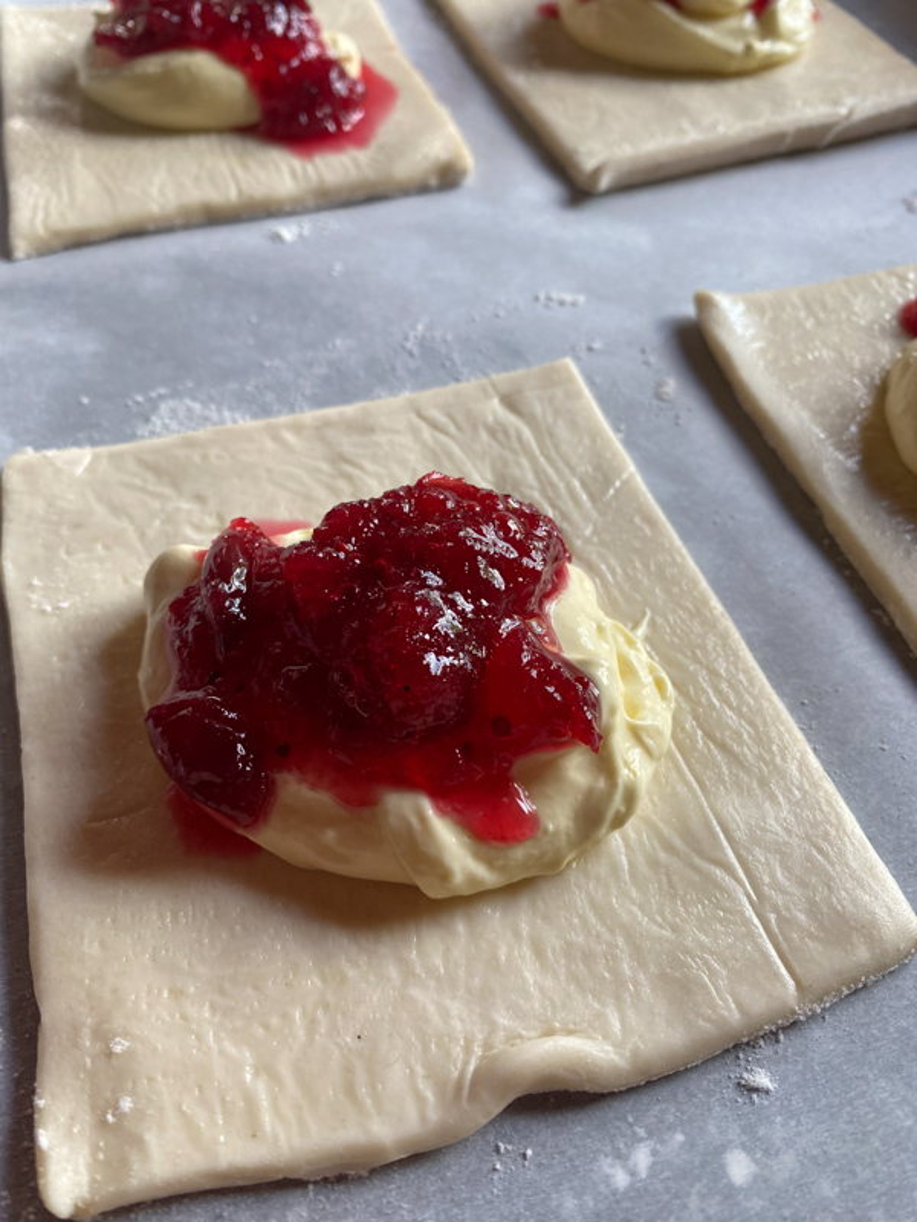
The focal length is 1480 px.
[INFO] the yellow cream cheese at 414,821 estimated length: 5.6 centimetres
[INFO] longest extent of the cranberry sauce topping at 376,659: 4.4 centimetres
